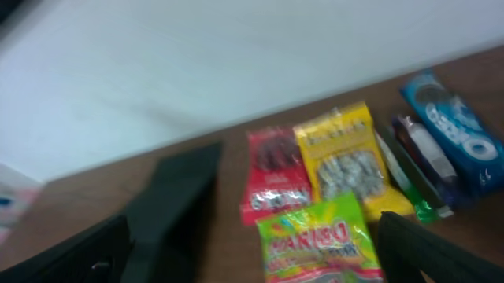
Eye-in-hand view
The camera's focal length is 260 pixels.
How should I move, left or right, to get my gripper in line with the green packet @ (x=317, y=243)?

Right.

Homework: in the wrist camera image, how far above or below the gripper axis is the green packet @ (x=317, y=243)?

Down by 6.5 in.

What's the lateral misalignment of the red packet @ (x=279, y=188) relative to the jaws?

Right by 1.6 in.

What's the approach distance from the fingertips to the red packet @ (x=279, y=188)?

Approximately 9.2 in.

Let me know the depth of the green packet @ (x=317, y=243).

Approximately 11.8 in.

Is the blue Oreo pack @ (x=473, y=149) beyond where the jaws end up after a 10 in advance along their pointing direction? True or false?

False.

